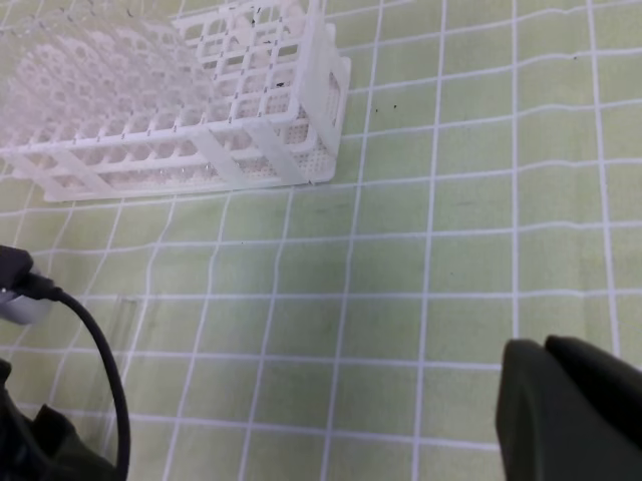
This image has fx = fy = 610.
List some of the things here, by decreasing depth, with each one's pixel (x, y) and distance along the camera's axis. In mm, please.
- clear glass test tube: [30, 110]; 444 mm
- white plastic test tube rack: [278, 74]; 368 mm

